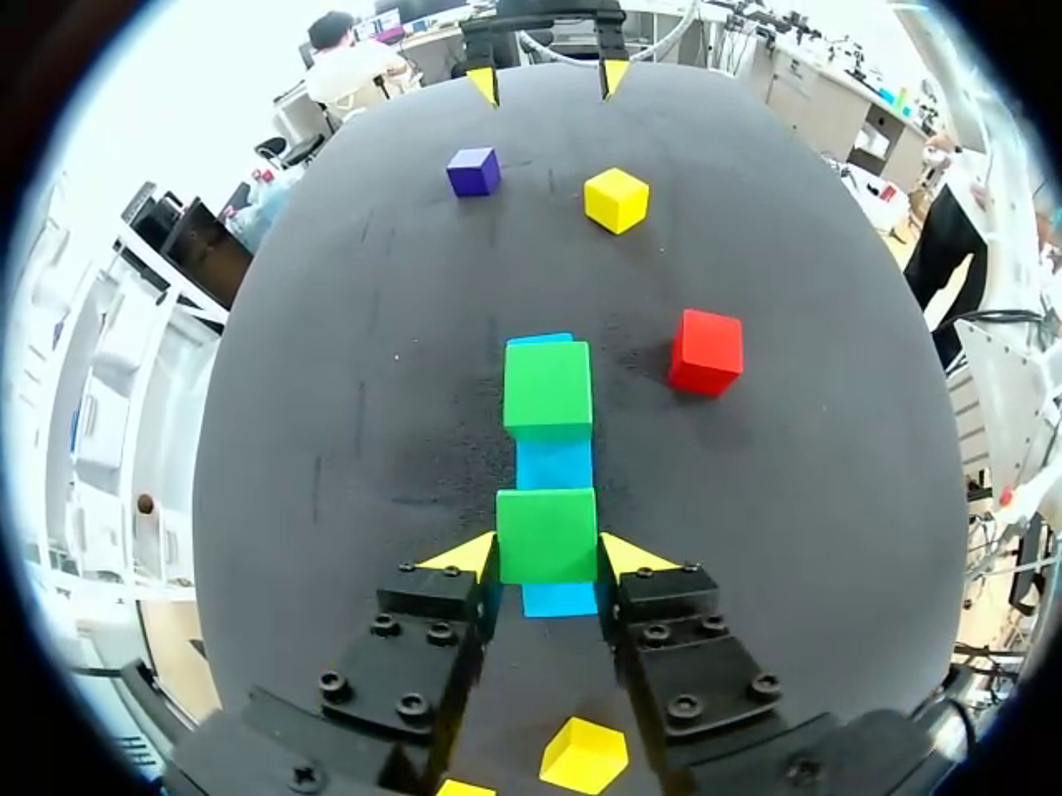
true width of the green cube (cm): 3.0
